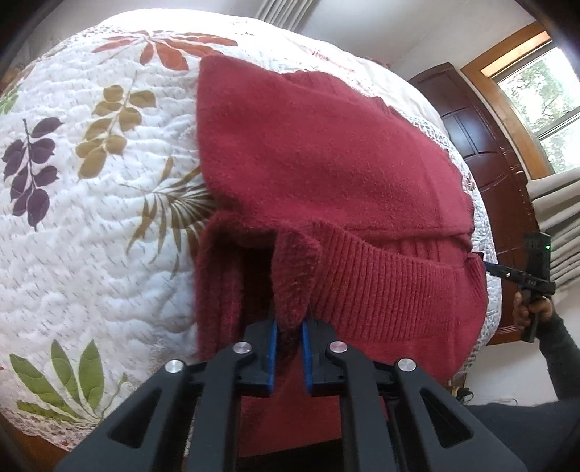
3D dist the red sweater at (x=326, y=153) to the spot at pixel (x=392, y=282): 4.6 inches.
the red sweater at (x=326, y=153) observed depth: 6.6 inches.
the spot at pixel (x=428, y=281) z-depth: 7.3 inches.
camera depth of the spot at pixel (x=110, y=264): 4.2 inches.
further back: the spot at pixel (x=271, y=328) or the spot at pixel (x=191, y=294): The spot at pixel (x=191, y=294).
the spot at pixel (x=110, y=264) to the spot at pixel (x=428, y=281) dist: 10.3 inches.
